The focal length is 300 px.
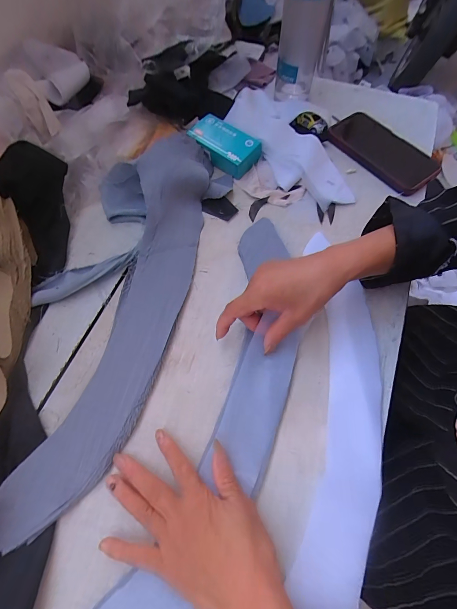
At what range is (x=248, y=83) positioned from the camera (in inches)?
21.86

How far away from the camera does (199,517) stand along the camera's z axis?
24.8 centimetres

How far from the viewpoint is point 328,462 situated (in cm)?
29.0

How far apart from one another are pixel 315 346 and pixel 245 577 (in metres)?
0.207

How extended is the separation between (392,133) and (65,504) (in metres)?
0.645

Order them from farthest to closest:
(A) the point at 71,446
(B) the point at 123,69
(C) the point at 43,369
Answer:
(B) the point at 123,69, (C) the point at 43,369, (A) the point at 71,446

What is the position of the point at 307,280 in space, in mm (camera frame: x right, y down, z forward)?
(74, -23, 280)

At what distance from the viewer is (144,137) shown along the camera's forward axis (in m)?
0.417

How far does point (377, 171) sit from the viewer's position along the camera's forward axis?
44.2 centimetres

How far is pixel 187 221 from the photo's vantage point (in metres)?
0.407

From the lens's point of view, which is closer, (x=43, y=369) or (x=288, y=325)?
(x=288, y=325)

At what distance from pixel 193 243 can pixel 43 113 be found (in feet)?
0.878

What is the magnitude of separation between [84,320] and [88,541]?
21.8cm

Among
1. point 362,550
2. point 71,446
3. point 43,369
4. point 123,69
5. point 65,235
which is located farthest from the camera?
point 123,69

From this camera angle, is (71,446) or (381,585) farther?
(381,585)

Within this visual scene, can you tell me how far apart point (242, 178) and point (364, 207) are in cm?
17.9

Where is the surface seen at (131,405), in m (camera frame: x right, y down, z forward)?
(-0.099, 0.103, 0.306)

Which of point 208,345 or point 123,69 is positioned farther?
point 123,69

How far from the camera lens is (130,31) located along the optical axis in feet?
1.601

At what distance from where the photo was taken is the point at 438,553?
0.318 m

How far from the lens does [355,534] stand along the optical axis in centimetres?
26.1

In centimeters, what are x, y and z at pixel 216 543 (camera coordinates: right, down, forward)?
(-0.9, 18.9, 23.6)
